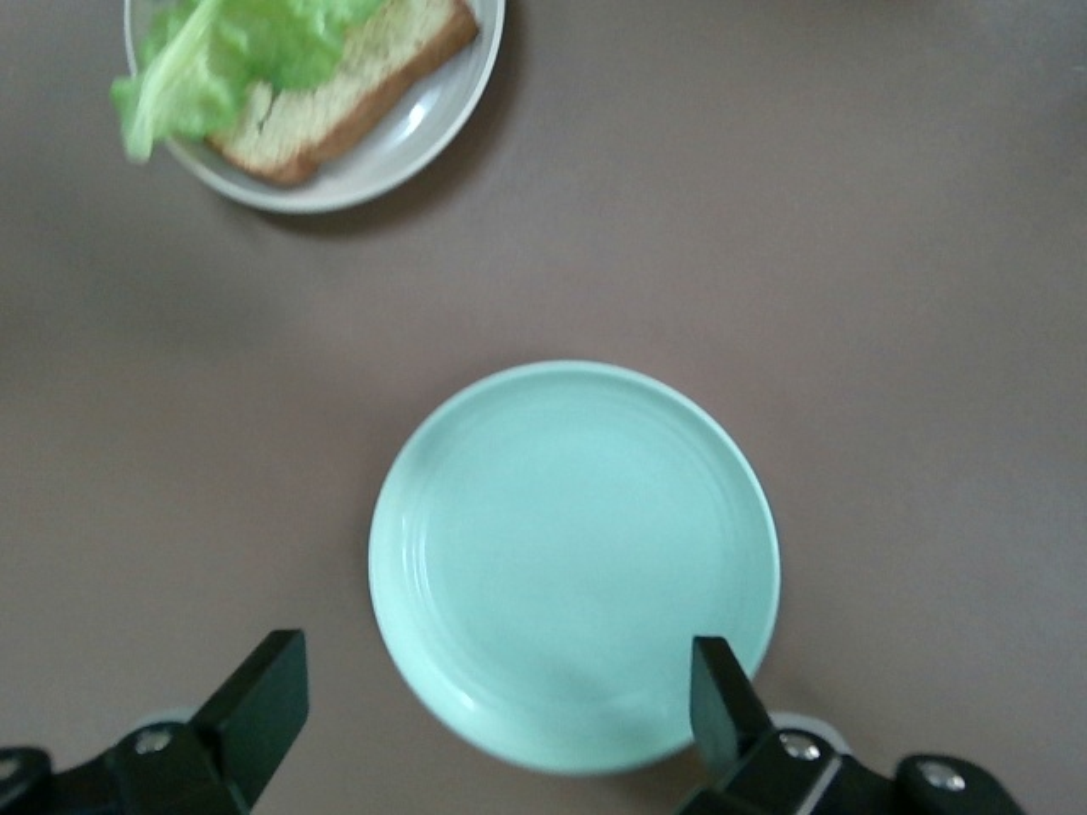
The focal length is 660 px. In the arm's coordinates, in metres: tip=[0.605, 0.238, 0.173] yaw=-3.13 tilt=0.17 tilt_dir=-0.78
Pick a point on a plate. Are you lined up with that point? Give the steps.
Plate: pixel (571, 522)
Spot straight below the gripper: (564, 528)
Offset right in the picture: about 0.003 m
Offset up in the picture: about 0.003 m
Picture right, in the arm's axes = (cos(yaw), sin(yaw)) = (cos(-3.13), sin(-3.13)) = (-1.000, -0.012)
Picture up, in the arm's axes = (-sin(yaw), cos(yaw)) = (0.012, -1.000)
Move = offset right * picture right + offset up * picture up = 0.003 * (-1.000, -0.012) + 0.003 * (0.012, -1.000) = (-0.003, -0.003) m
Goal = tip + move = (0.605, 0.238) + (-0.003, -0.003) = (0.602, 0.235) m
Length of the move = sqrt((-0.003)^2 + (-0.003)^2) = 0.004 m
Lined up (within 0.02 m)? 0.004 < 0.02, so yes
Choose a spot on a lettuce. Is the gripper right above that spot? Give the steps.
Lettuce: pixel (206, 50)
Spot straight below the gripper: (564, 528)
Offset right in the picture: about -0.167 m
Offset up in the picture: about 0.235 m
Picture right, in the arm's axes = (cos(yaw), sin(yaw)) = (cos(-3.13), sin(-3.13)) = (-1.000, -0.012)
Picture up, in the arm's axes = (-sin(yaw), cos(yaw)) = (0.012, -1.000)
Move = offset right * picture right + offset up * picture up = -0.167 * (-1.000, -0.012) + 0.235 * (0.012, -1.000) = (0.170, -0.233) m
Goal = tip + move = (0.605, 0.238) + (0.170, -0.233) = (0.775, 0.005) m
Length of the move = sqrt(0.170^2 + (-0.233)^2) = 0.288 m
Lined up (within 0.02 m)? 0.288 >= 0.02, so no
